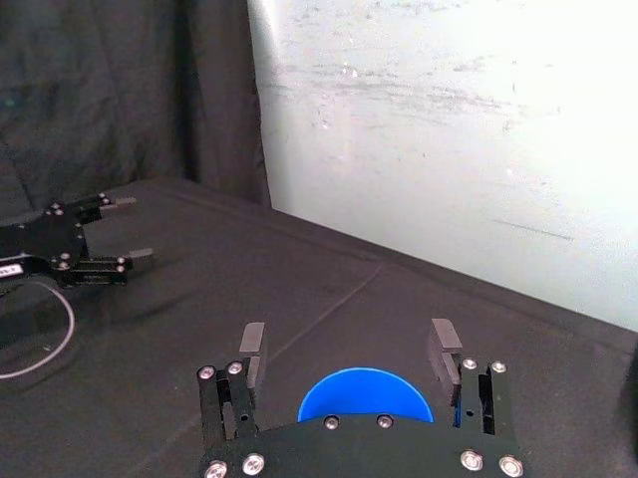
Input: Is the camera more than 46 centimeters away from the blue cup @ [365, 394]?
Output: No
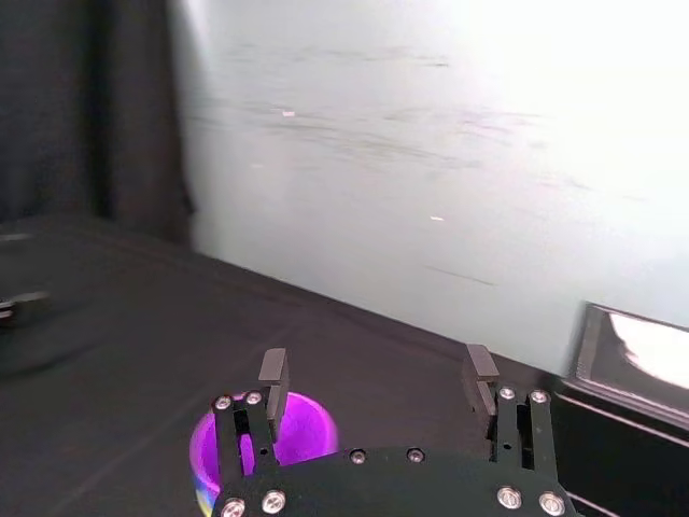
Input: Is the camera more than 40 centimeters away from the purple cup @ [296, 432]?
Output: No
